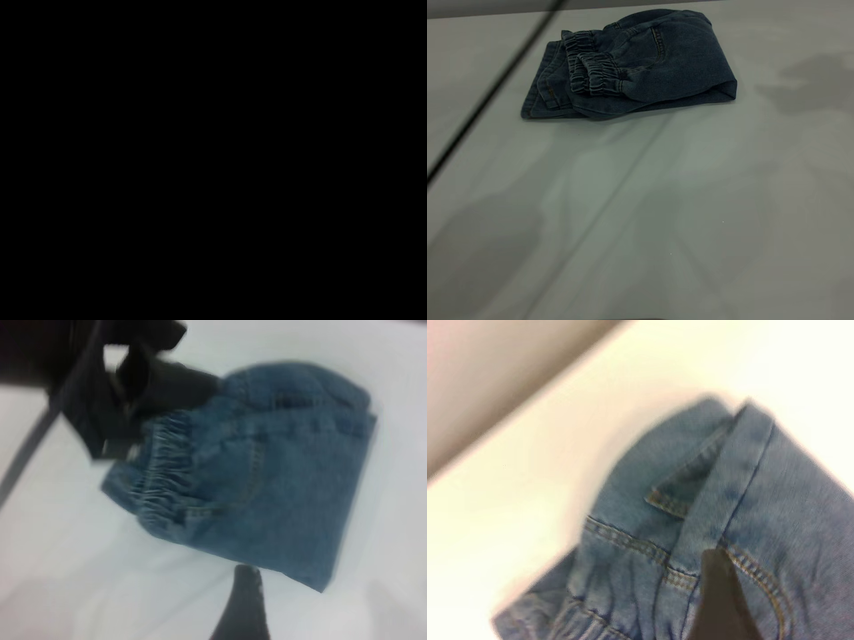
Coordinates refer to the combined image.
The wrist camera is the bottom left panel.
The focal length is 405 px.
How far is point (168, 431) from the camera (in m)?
0.457
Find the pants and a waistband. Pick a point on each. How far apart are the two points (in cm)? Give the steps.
Pants: pixel (280, 473), depth: about 39.2 cm
Waistband: pixel (164, 470), depth: about 44.7 cm
Difference in the image plane: about 11.9 cm
Depth difference = 44.7 - 39.2 = 5.5 cm
Total distance = sqrt(difference in the image plane^2 + depth difference^2) = sqrt(11.9^2 + 5.5^2) = 13.1 cm
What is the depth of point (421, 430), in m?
0.394
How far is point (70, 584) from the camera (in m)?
0.514
